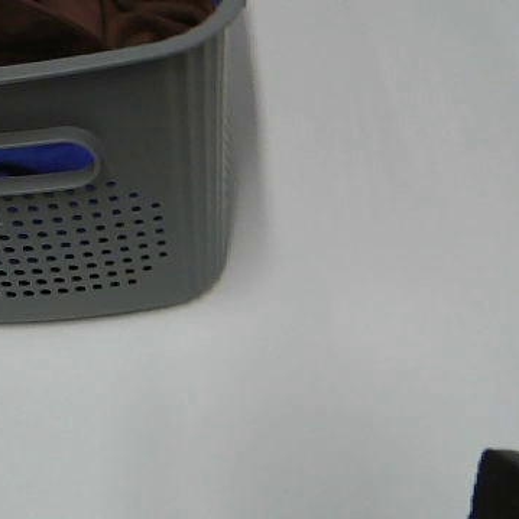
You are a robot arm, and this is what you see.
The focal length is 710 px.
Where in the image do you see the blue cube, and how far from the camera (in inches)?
I don't see any blue cube in this image.
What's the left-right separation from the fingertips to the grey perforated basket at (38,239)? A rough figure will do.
left: 3 inches
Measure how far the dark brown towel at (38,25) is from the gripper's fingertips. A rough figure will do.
about 15 inches
